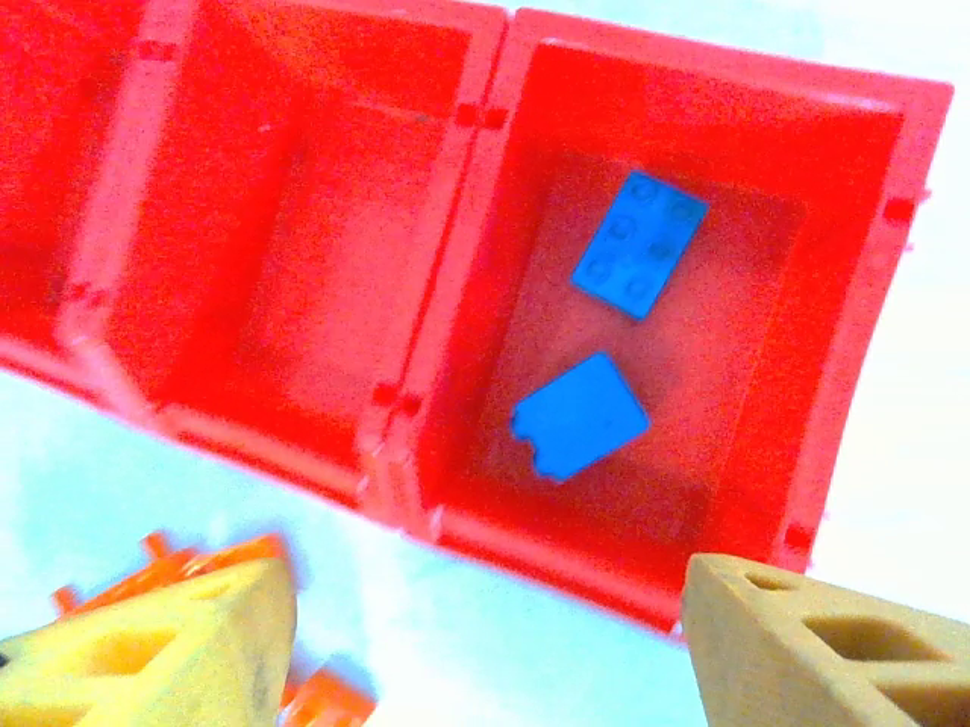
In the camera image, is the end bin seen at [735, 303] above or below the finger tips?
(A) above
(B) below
(A) above

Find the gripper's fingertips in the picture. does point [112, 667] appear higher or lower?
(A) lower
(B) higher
(A) lower

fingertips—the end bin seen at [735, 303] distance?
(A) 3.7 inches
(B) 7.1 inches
(B) 7.1 inches

